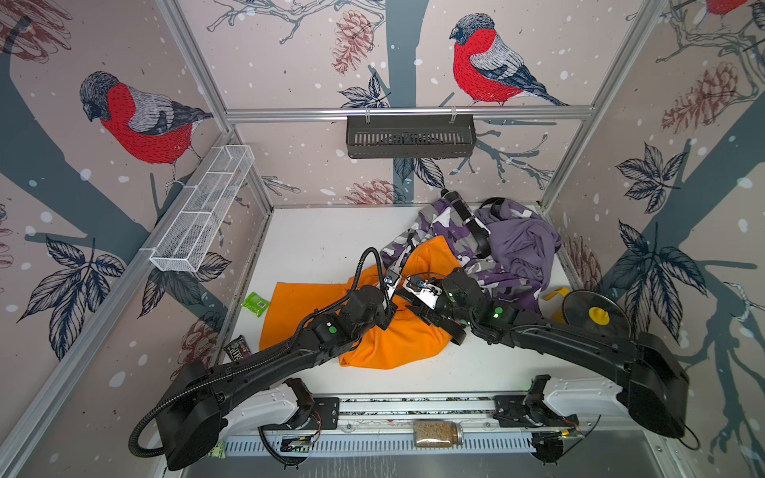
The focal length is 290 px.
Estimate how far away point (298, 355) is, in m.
0.510
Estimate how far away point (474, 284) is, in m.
0.585
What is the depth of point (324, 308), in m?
0.616
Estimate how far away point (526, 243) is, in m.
1.015
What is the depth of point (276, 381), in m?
0.496
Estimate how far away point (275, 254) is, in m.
1.076
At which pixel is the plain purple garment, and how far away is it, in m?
(524, 245), 1.013 m
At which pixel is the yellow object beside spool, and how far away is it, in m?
(563, 291), 0.849 m
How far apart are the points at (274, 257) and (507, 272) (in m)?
0.838
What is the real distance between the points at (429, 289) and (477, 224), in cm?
43.7
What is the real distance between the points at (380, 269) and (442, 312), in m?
0.176
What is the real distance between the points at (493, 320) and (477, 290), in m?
0.064
